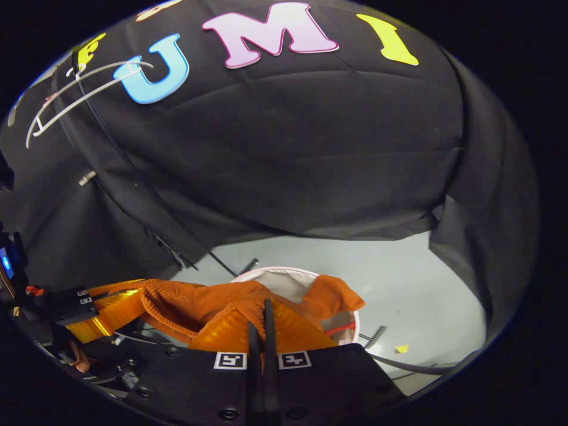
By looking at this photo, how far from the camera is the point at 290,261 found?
109.1cm

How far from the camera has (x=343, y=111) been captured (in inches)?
19.05

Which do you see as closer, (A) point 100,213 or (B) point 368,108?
(B) point 368,108

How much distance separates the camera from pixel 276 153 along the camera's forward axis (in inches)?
24.86

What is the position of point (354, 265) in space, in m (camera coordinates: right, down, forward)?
(0.405, 0.327, 0.980)

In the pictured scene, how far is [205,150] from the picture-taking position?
618mm

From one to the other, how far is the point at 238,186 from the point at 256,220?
261mm

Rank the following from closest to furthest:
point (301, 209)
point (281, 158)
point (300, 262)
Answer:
point (281, 158)
point (301, 209)
point (300, 262)

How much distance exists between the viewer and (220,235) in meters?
0.998

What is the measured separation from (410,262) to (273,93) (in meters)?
1.123

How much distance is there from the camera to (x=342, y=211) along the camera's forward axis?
86.9cm

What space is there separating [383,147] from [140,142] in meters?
0.935

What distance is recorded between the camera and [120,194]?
687 millimetres

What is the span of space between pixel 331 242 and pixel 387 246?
35.6 centimetres

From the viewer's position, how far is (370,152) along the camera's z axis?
0.602 meters

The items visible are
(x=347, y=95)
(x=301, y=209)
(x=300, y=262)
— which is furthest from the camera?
(x=300, y=262)

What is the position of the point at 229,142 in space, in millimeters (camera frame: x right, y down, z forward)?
(-180, -279, 594)

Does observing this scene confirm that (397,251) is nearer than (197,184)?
No

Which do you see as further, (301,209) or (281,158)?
(301,209)

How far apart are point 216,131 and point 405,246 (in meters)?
1.185

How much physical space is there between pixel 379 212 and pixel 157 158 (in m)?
1.068

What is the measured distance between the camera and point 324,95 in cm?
44.7

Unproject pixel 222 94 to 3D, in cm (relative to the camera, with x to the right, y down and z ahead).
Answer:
(-17.2, -41.4, 44.9)
